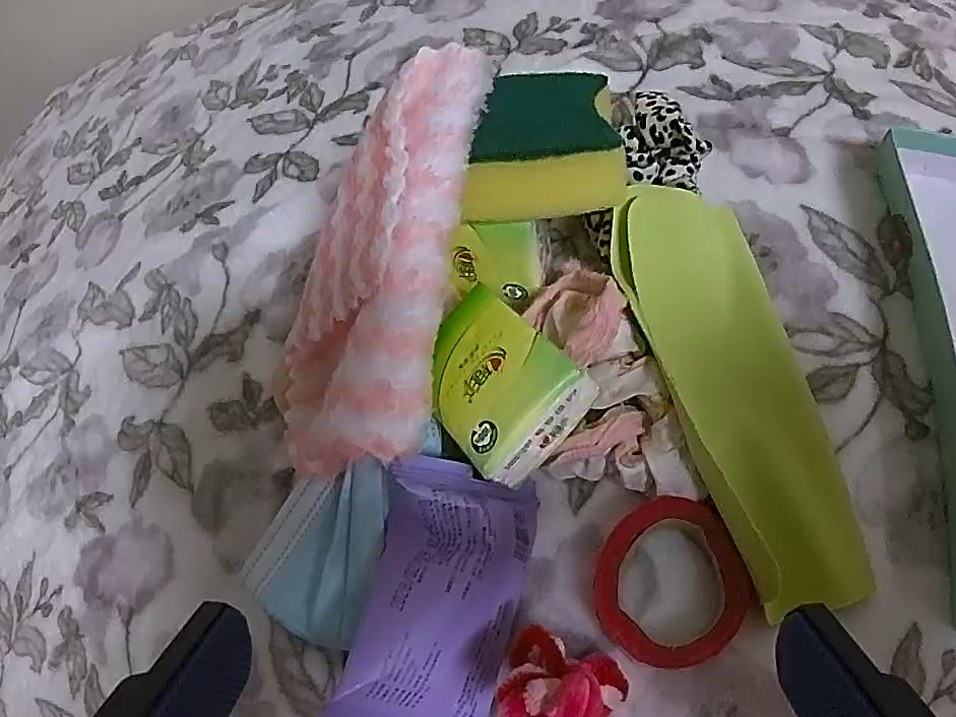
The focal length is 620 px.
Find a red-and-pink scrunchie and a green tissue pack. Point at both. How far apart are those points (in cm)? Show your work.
Red-and-pink scrunchie: pixel (564, 693), depth ≈ 15.8 cm
Green tissue pack: pixel (508, 383), depth ≈ 20.5 cm
Difference across the image ≈ 8.8 cm
Depth difference = 20.5 - 15.8 = 4.7 cm
Total distance = √(difference across the image² + depth difference²) = √(8.8² + 4.7²) = 10.0 cm
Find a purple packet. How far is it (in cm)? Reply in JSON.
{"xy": [442, 616], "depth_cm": 18.0}
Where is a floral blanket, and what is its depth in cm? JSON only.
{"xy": [107, 363], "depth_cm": 30.1}
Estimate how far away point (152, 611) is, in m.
0.238
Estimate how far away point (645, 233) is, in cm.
22.4
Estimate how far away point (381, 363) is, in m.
0.179
